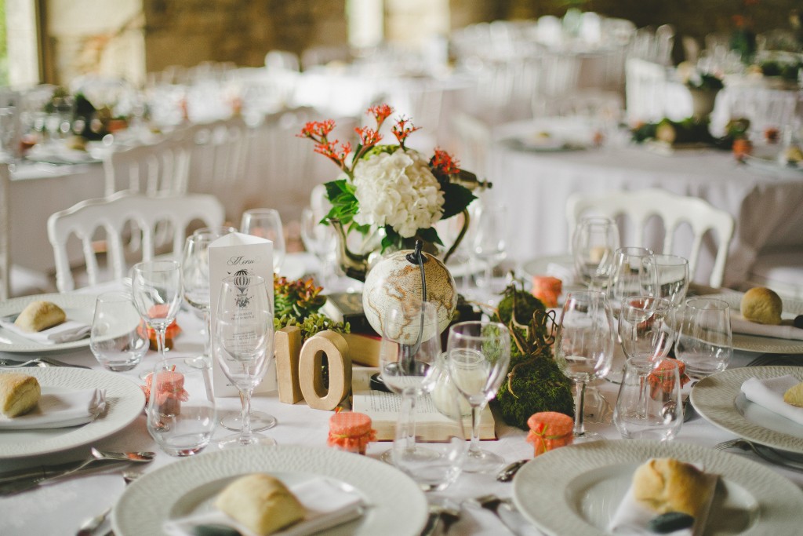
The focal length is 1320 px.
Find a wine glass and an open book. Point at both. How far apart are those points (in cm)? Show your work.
Wine glass: pixel (245, 344), depth ≈ 163.0 cm
Open book: pixel (424, 413), depth ≈ 164.5 cm
Offset in the image plane ≈ 23.8 cm
Depth offset = 164.5 - 163.0 = 1.5 cm
Straight-line distance = √(offset in the image plane² + depth offset²) = √(23.8² + 1.5²) = 23.8 cm
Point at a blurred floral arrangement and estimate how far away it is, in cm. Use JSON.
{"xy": [390, 183], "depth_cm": 177.8}
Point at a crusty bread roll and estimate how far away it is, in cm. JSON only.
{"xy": [671, 487], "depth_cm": 145.0}
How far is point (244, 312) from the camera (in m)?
1.64
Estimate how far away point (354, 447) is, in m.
1.60
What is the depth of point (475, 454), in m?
1.62
